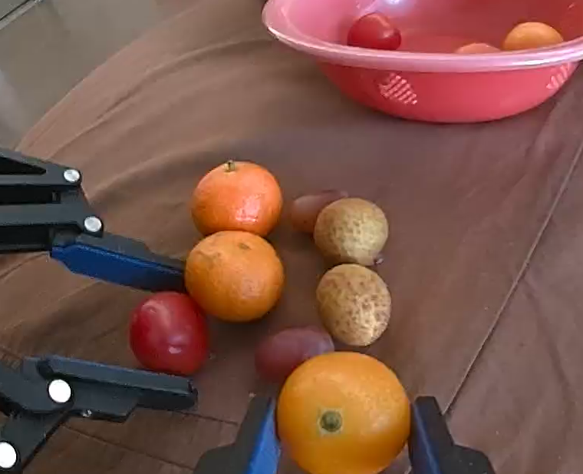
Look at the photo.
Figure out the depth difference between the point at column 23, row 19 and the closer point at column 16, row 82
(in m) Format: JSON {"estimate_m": 1.41}
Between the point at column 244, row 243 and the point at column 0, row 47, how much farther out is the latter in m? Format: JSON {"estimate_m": 3.06}
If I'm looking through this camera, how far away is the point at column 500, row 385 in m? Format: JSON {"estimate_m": 0.13}
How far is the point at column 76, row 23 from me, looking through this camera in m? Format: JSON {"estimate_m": 2.62}
